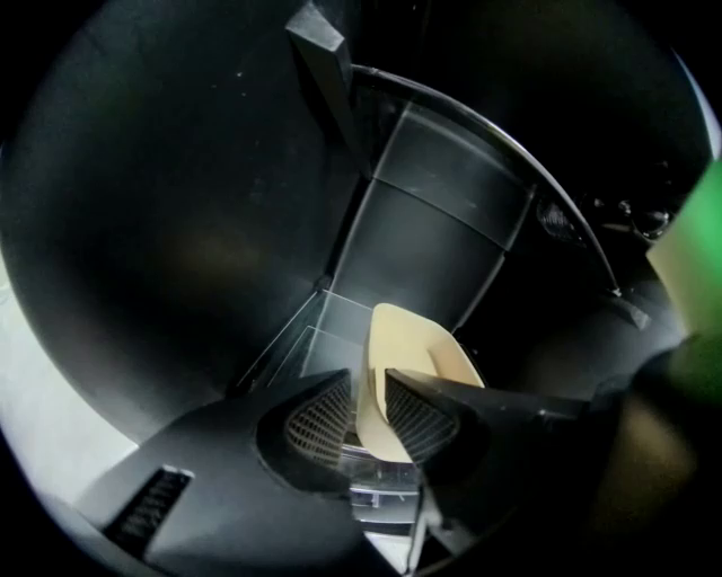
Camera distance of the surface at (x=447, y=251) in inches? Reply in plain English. 11.5 inches.
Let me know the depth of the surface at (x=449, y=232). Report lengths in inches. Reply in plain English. The surface at (x=449, y=232) sits about 10.9 inches away.
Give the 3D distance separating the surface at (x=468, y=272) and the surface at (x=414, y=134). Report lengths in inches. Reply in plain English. They're about 10.5 inches apart.
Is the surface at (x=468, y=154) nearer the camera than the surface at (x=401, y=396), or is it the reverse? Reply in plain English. The surface at (x=401, y=396) is nearer.
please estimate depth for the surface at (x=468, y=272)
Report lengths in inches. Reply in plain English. It's about 11.8 inches away.
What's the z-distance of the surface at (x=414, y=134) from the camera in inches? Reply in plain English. 8.7 inches or so.
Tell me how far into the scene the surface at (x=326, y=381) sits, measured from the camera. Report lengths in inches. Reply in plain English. Somewhere near 3.1 inches.
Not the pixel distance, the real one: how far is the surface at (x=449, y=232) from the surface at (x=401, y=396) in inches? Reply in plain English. Straight line: 11.2 inches.
